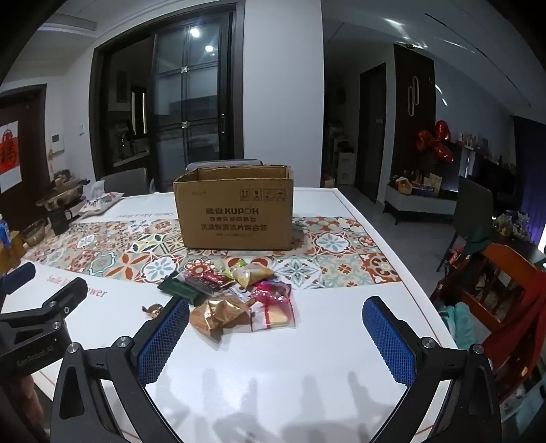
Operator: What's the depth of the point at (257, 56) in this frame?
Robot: Estimated at 111.0 centimeters.
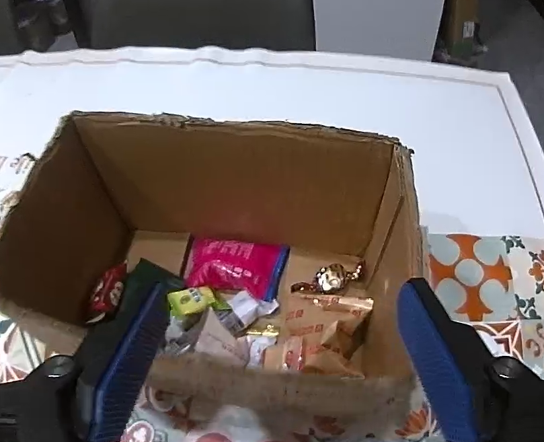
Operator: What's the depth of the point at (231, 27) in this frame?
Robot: Estimated at 57.8 centimeters.
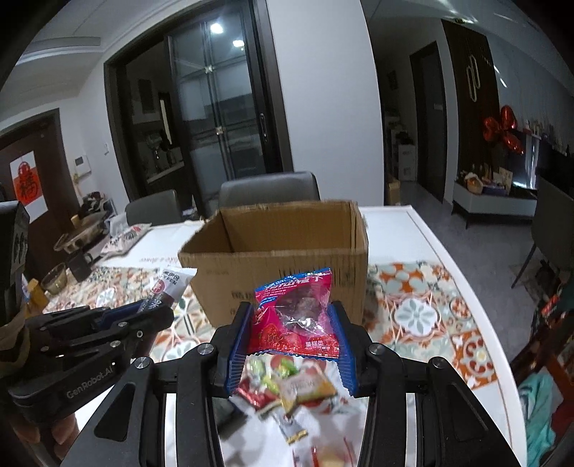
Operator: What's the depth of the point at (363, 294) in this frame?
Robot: Estimated at 23.7 centimeters.
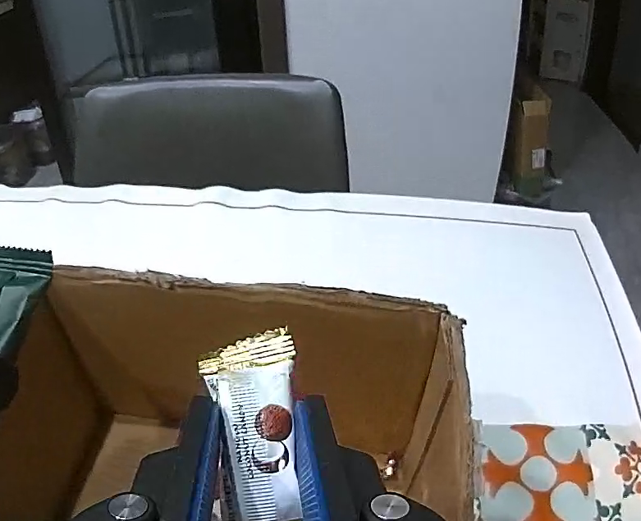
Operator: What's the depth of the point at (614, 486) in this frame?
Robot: Estimated at 29.9 centimeters.
